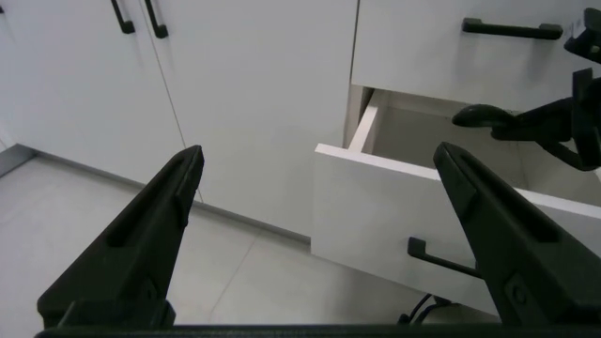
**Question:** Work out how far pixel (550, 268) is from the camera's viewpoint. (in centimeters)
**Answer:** 7.2 cm

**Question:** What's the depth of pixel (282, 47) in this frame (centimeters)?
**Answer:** 47.1 cm

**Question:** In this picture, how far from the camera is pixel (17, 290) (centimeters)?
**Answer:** 75.1 cm

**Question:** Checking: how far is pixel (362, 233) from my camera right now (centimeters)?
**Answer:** 40.4 cm

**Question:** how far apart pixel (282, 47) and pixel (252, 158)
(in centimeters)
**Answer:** 24.5 cm

